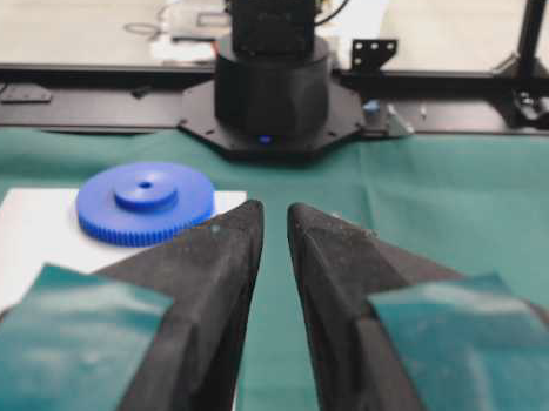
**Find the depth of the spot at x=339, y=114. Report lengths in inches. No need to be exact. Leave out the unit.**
31

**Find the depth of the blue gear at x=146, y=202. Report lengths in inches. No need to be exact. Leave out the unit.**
24

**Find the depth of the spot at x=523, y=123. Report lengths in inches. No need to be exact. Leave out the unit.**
33

